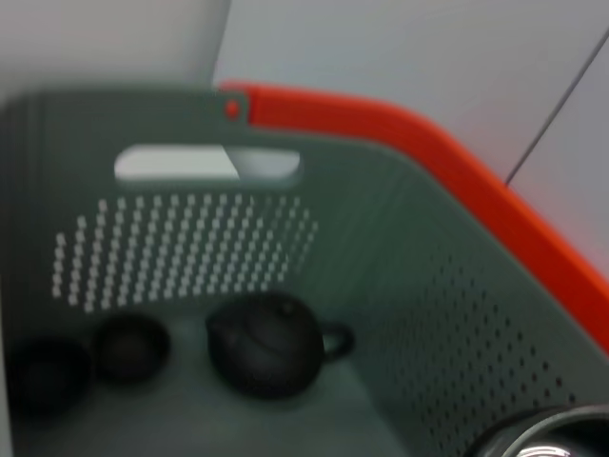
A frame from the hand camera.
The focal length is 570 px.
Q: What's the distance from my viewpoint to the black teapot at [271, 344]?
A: 36.4cm
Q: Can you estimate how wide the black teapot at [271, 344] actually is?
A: 7.4cm
